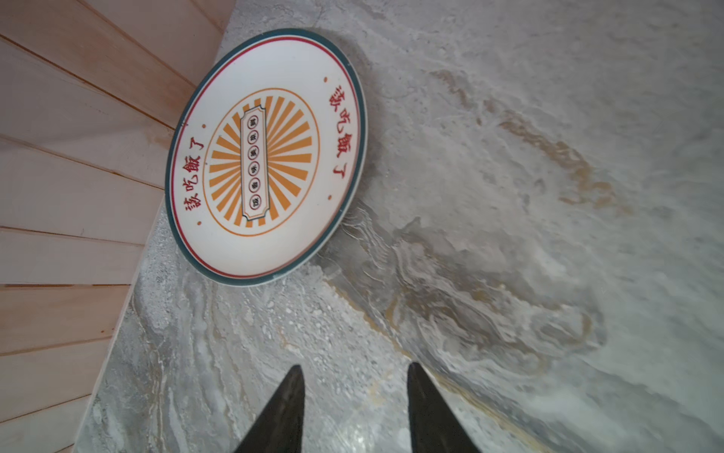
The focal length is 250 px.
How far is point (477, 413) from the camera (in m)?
0.13
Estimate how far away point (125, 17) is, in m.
0.23
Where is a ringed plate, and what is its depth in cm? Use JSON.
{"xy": [270, 144], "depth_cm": 19.5}
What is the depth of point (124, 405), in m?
0.22
